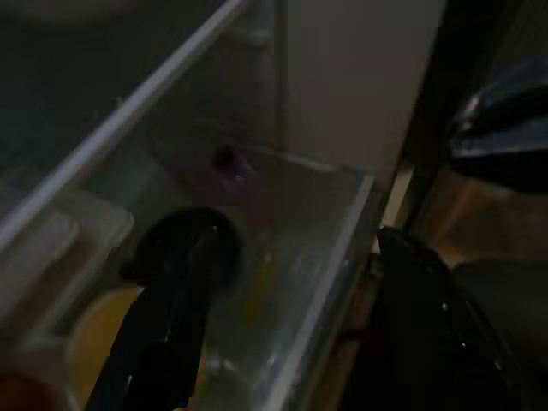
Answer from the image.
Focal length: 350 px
depth from camera for the spot at (484, 331)
Report lengths in millimeters. Roughly is fine. -> Estimated at 67 mm.
Between the spot at (349, 13) and the spot at (306, 80), which is nearer the lens? -> It's the spot at (349, 13).
Distance of the spot at (193, 285) relative to the spot at (306, 80)? Report lengths in millimeters. Roughly is fine. -> Around 250 mm, point to point.
So how far away from us is the spot at (469, 217) in this picture? Report lengths in millimeters. Roughly is fine. -> Somewhere near 708 mm.
How far apart, point to point, are the spot at (349, 13) and the spot at (484, 331)? Report lengths in millimeters. Roughly is fine. -> About 226 mm apart.
Determine whether the spot at (473, 339) or the spot at (434, 24) is closer to the camera. -> Should be the spot at (473, 339).
camera to the spot at (193, 285) distance pls
Report lengths in millimeters. Roughly is fine. -> Looks like 79 mm.
Measure the spot at (473, 339) to the spot at (434, 24), straight line. Report lengths in millimeters. Roughly is fine. -> About 223 mm apart.
